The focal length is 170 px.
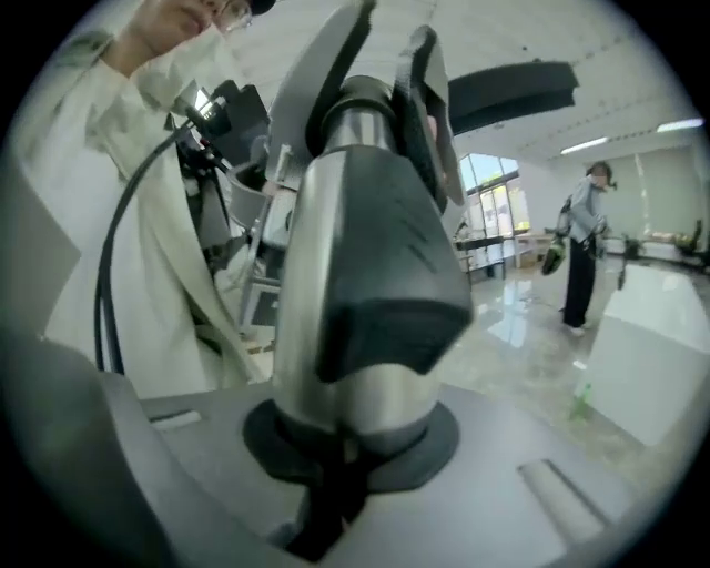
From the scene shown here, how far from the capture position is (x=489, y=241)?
2199mm

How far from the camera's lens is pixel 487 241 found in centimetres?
220.0
